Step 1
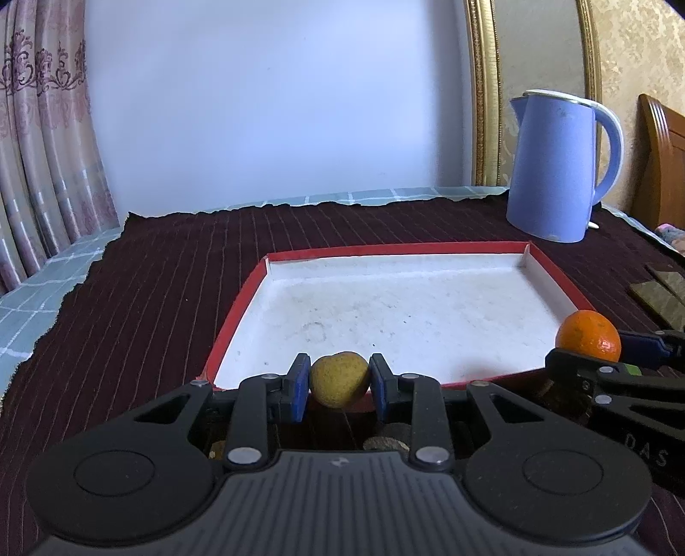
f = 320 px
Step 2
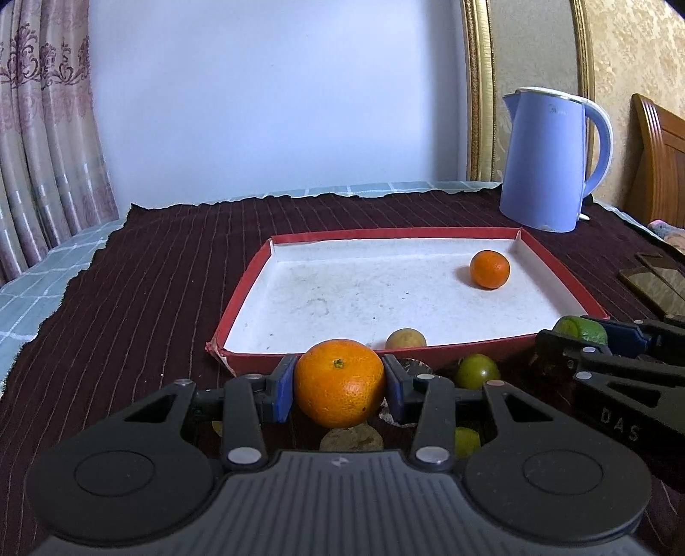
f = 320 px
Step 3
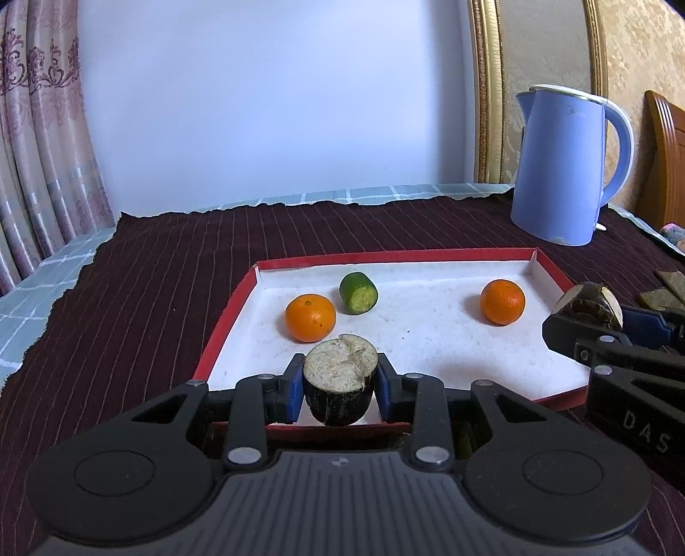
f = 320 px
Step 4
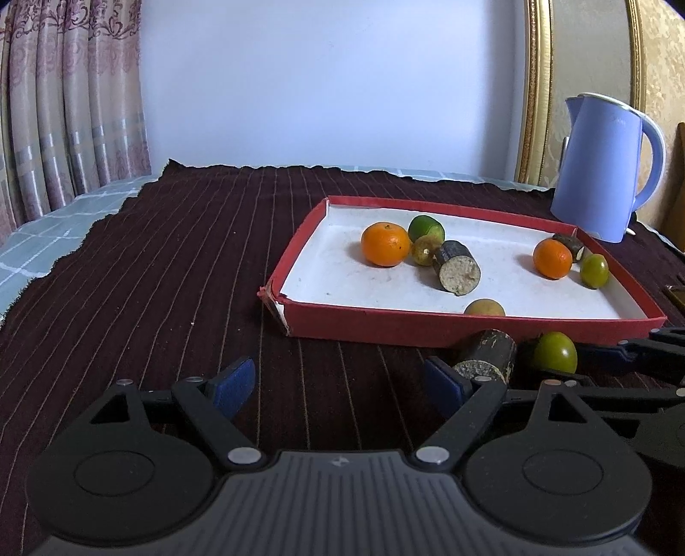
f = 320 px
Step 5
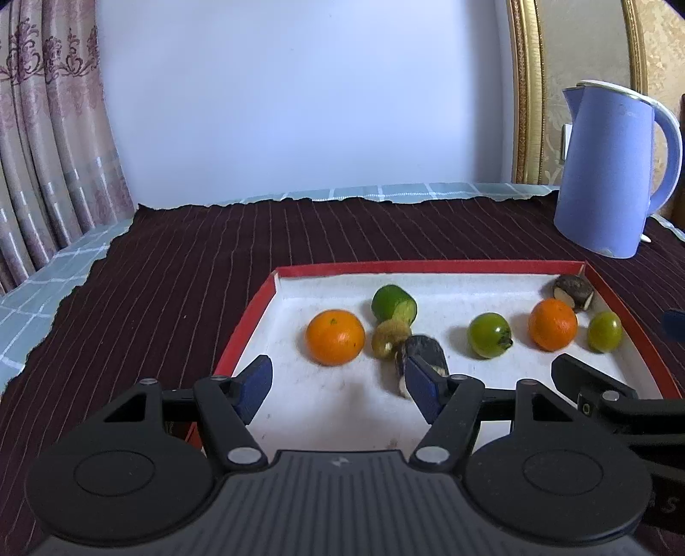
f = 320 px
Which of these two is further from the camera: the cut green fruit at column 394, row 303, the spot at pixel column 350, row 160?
The spot at pixel column 350, row 160, it's more distant.
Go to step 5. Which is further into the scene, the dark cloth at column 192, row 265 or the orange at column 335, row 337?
It's the dark cloth.
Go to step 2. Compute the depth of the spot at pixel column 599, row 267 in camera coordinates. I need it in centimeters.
Looks like 32.2 centimetres.
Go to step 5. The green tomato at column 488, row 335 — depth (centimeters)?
It's 20.4 centimetres away.
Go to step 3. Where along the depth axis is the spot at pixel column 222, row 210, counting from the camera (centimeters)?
Looks like 57.5 centimetres.
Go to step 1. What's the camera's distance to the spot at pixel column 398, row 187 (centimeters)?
Looks like 86.6 centimetres.
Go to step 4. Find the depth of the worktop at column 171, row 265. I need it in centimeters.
About 27.3 centimetres from the camera.
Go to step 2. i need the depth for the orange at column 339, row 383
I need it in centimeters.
12.1 centimetres from the camera.
